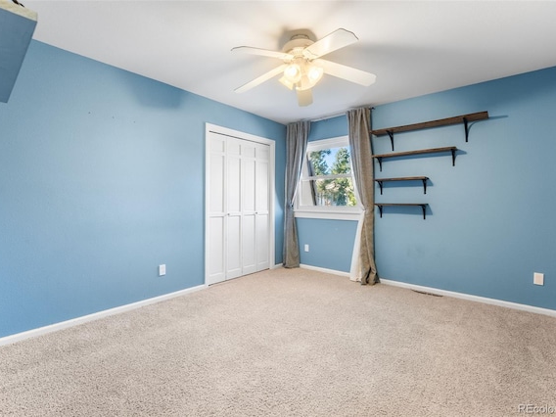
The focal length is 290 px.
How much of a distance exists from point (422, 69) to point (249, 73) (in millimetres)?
1707

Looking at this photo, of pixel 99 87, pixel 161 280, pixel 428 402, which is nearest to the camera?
pixel 428 402

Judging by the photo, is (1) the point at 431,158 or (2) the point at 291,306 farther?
(1) the point at 431,158

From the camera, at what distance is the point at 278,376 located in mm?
1794

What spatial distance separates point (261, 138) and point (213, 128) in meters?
0.92

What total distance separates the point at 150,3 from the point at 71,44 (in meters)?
0.98

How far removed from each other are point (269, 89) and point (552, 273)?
3425 mm

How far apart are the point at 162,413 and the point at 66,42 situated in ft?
9.19

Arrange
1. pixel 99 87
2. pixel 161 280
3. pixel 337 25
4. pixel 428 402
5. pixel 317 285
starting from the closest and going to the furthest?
1. pixel 428 402
2. pixel 337 25
3. pixel 99 87
4. pixel 161 280
5. pixel 317 285

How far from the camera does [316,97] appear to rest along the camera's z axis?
3572mm

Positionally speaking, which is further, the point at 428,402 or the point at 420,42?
the point at 420,42

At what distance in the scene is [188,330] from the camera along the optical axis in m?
2.41

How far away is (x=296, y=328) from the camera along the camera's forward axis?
248cm

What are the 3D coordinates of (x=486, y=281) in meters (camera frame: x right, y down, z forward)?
(2.26, 0.79, 3.20)

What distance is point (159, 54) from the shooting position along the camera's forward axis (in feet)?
8.22

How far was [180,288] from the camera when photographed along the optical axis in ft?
10.9

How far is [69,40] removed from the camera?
226cm

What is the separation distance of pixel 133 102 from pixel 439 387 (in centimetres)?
343

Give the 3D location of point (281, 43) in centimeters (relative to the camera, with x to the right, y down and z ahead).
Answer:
(2, -134, 233)

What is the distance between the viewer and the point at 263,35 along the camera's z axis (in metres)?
2.22

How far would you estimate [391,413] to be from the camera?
1.50m

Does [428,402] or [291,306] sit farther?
[291,306]

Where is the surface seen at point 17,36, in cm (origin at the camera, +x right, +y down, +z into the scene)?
(-50, -33, 53)
